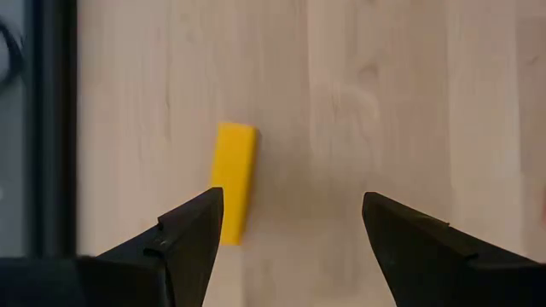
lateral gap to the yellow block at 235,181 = 3.6 centimetres to the left
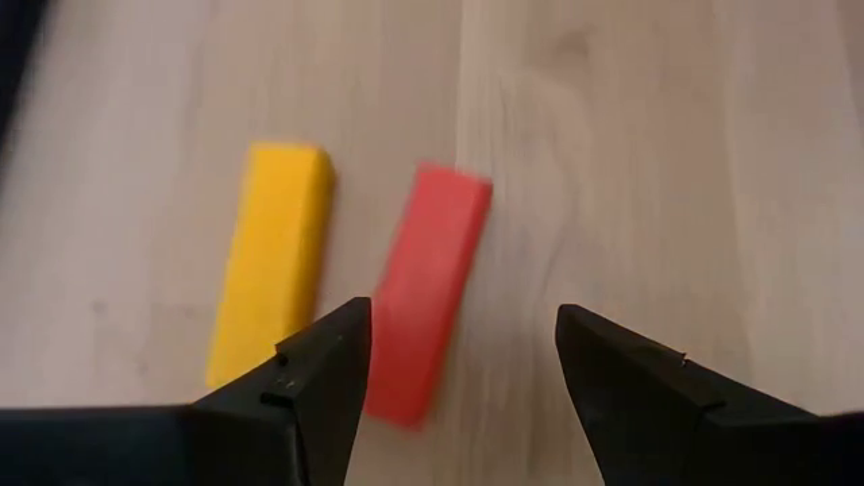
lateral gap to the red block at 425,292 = 1.3 centimetres to the left
